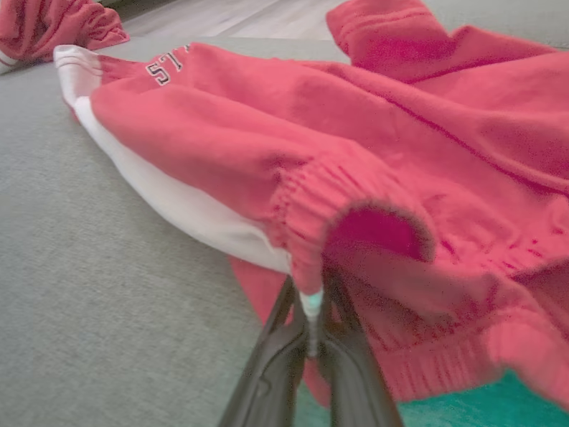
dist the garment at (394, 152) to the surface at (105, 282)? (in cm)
13.7

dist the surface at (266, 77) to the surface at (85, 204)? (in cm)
11.6

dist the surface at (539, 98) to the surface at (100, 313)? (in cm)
20.9

